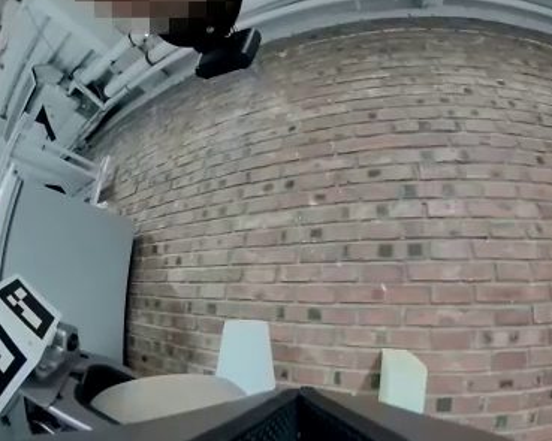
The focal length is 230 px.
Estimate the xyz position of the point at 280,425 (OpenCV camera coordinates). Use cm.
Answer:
(0.0, 8.4, 6.9)

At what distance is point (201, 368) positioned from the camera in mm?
659

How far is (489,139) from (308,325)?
80.8 centimetres

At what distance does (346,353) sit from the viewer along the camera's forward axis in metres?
0.501

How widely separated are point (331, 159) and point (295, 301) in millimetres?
463

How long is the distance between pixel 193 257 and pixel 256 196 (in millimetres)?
326

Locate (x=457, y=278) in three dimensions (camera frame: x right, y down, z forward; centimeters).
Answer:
(45.9, 12.8, 45.7)

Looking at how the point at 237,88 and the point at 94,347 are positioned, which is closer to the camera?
the point at 94,347

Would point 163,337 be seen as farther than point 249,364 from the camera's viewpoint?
Yes

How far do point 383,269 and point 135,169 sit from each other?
1383 mm

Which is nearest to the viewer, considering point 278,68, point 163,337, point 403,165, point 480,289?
point 480,289

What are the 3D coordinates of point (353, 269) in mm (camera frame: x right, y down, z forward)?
(210, 129, 576)

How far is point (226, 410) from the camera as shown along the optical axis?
2.74 inches

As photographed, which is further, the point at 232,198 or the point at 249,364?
the point at 232,198

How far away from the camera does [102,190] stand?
55.51 inches

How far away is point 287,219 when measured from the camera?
71.5cm

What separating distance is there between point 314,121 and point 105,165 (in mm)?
1312

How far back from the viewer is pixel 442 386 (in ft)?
1.212

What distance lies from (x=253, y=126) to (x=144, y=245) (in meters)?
0.709

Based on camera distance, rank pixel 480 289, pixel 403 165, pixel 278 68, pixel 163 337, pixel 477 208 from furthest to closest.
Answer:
1. pixel 278 68
2. pixel 163 337
3. pixel 403 165
4. pixel 477 208
5. pixel 480 289

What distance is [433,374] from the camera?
39.2cm

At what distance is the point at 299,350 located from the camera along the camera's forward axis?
0.553 meters

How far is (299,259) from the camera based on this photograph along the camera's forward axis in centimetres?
65.1
